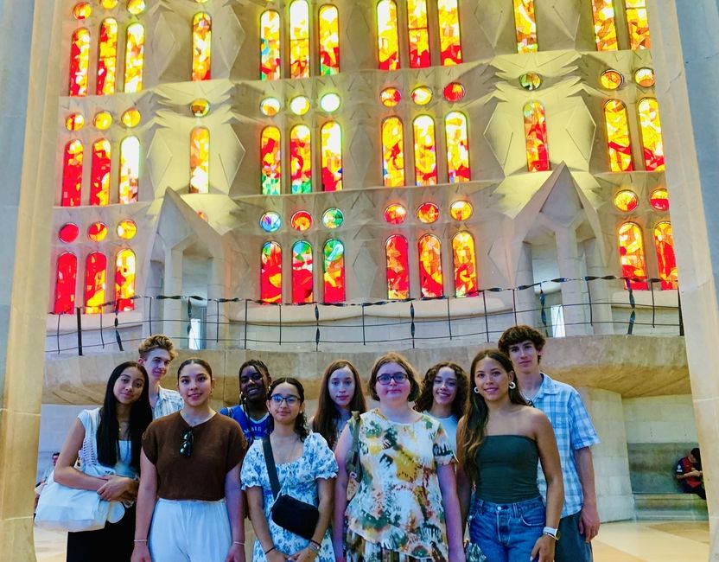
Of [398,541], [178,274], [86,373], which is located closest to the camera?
[398,541]

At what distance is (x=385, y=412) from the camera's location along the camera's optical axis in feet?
11.0

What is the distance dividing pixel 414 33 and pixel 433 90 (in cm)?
182

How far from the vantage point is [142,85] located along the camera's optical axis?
18141 mm

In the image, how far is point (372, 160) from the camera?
55.8ft

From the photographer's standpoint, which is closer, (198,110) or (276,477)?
(276,477)

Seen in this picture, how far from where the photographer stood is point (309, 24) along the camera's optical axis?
60.1 ft

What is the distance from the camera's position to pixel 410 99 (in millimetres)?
17391

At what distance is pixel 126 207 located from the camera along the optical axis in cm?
1720

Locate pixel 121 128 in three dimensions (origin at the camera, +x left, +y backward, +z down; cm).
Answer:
(608, -1800, -390)

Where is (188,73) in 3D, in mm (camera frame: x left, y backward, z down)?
(4373, -18047, -5303)

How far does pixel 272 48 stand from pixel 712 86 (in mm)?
15851

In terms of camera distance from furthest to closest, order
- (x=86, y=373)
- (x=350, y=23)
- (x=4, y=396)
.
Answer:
(x=350, y=23) → (x=86, y=373) → (x=4, y=396)

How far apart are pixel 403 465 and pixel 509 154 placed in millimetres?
14047

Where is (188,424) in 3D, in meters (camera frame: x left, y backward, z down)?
(0.88, -3.62, 0.74)

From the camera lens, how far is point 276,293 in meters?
16.7

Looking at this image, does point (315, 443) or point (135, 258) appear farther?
point (135, 258)

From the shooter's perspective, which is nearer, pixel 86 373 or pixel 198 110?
pixel 86 373

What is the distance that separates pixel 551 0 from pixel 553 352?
10.3 metres

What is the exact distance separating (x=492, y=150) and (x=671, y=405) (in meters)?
6.84

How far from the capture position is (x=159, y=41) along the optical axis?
712 inches

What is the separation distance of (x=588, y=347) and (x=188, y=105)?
1170 centimetres

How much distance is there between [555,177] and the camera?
14.3 meters
